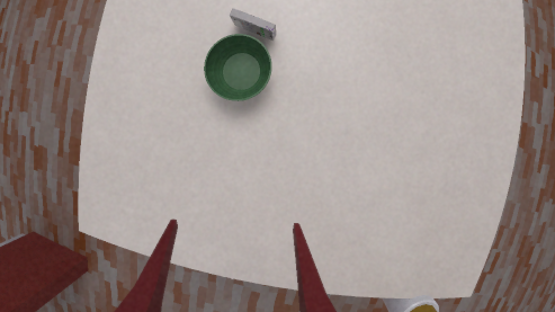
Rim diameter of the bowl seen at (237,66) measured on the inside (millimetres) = 90
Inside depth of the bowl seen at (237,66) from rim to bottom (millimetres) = 39
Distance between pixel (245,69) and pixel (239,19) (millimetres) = 77
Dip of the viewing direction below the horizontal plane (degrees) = 83
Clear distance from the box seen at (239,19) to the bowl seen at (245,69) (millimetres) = 16
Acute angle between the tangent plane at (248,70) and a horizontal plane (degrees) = 0
